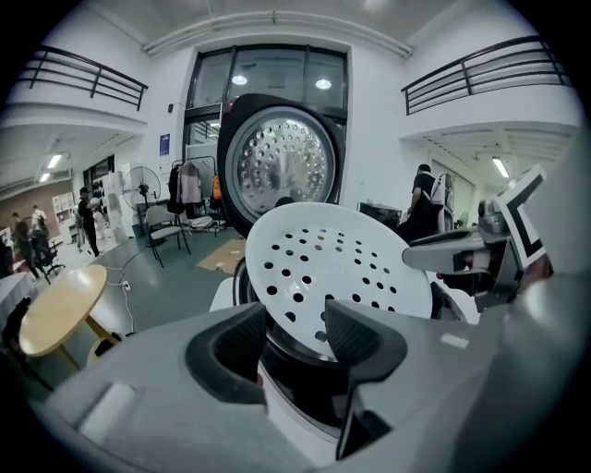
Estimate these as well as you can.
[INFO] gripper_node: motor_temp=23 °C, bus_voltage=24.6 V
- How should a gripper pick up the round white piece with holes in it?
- Pinch it gently by its rim and keep it steady so it doesn't slip or knock the appliance.
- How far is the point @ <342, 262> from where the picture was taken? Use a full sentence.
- Along the camera's viewing axis, the point @ <342, 262> is 14.6 cm out.
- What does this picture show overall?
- A fisheye view of a large indoor room shows a gripper's dark jaws in front of a perforated white disc and an open-lidded appliance, with people and furniture in the background.
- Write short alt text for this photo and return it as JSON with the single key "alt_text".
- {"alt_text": "Wrist-camera view of a gripper near a white disc with holes and an open cooker-like appliance in a spacious room"}
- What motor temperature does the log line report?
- The log line reports a motor temperature of 23 °C.
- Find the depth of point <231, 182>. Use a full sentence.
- From the look of it, point <231, 182> is 19.3 cm from the camera.
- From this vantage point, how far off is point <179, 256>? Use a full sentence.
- In this image, the depth of point <179, 256> is roughly 170.8 cm.
